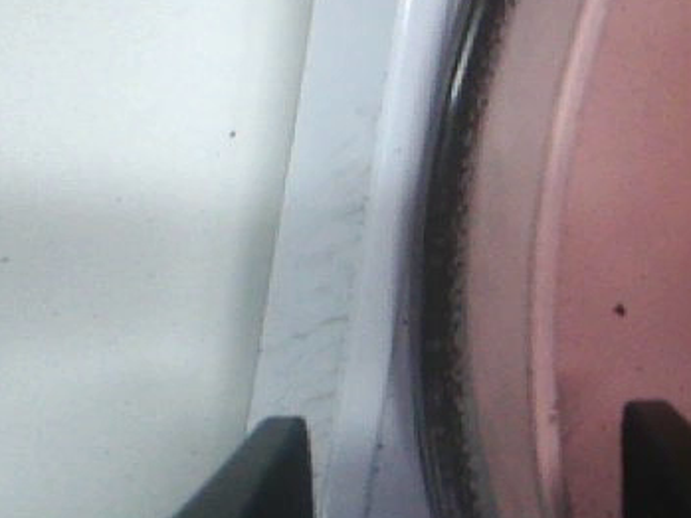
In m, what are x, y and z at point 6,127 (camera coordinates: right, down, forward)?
(-0.052, -0.021, 0.163)

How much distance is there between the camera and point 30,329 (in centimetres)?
17.0

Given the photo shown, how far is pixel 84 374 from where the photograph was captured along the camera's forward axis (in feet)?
0.574

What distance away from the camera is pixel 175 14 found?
0.169 m

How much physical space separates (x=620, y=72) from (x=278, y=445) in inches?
3.17

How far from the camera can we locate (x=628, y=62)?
0.482 ft

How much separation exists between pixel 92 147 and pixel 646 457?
4.15 inches

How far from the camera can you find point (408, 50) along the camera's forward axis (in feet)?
0.428

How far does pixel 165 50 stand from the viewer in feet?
0.556

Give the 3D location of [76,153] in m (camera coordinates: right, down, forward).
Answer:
(-0.043, -0.017, 0.167)

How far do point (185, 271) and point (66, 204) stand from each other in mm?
23

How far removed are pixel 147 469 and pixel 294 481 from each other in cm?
8.9

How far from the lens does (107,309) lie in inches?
6.87

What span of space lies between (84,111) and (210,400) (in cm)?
5.6

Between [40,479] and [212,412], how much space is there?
3.0 cm

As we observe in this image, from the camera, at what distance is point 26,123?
164 millimetres

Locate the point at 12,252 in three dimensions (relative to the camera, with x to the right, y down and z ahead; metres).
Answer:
(-0.053, -0.001, 0.167)

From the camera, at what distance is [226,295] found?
183 mm
